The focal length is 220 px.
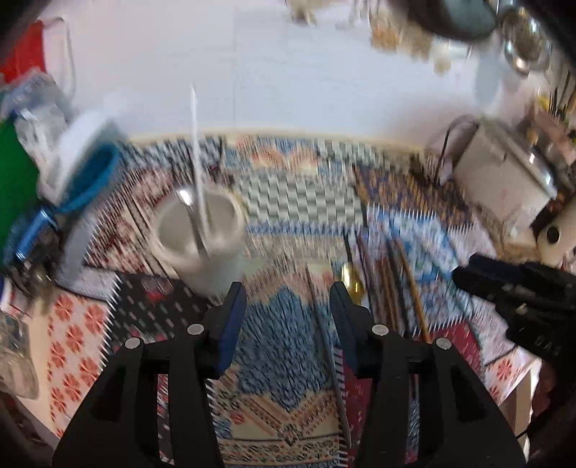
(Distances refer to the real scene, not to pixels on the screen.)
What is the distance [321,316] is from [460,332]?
229 mm

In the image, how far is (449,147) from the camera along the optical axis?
0.422 metres

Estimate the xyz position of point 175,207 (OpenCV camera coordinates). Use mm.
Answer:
(-112, -24, 199)

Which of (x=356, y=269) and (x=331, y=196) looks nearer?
(x=356, y=269)

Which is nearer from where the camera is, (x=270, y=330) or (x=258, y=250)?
(x=270, y=330)

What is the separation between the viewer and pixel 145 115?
313 mm

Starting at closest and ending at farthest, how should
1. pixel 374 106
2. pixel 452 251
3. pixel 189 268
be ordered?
pixel 189 268 → pixel 452 251 → pixel 374 106

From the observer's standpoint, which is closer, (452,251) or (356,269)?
(356,269)

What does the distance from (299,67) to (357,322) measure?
0.369 m

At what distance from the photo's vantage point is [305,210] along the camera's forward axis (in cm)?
33.0

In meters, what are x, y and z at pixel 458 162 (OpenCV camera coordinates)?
(0.424, -0.174, 0.412)

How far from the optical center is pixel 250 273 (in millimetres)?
262

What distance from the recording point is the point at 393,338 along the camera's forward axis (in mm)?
70

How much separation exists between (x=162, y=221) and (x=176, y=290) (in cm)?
9.5

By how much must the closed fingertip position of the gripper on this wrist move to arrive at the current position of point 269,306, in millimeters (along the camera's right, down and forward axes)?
(-22, 50, 110)

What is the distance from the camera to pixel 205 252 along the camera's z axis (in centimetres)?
17.2

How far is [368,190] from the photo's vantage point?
1.233 feet

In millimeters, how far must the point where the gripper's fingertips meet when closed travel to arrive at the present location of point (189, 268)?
90

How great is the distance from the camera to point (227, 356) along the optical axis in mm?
76

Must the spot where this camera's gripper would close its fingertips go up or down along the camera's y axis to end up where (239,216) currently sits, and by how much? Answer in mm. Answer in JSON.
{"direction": "up", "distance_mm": 49}

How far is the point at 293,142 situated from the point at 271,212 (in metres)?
0.150

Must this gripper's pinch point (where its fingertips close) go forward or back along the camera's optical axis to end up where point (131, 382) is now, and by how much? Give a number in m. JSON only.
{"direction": "back", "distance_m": 0.087}

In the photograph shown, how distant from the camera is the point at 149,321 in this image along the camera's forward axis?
0.207 meters

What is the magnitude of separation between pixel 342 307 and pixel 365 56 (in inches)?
15.27

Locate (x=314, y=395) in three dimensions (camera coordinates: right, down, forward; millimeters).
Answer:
(28, 173, 187)

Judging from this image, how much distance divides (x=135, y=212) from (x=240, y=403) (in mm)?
307

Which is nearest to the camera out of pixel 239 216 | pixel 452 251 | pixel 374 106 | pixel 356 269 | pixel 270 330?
pixel 239 216
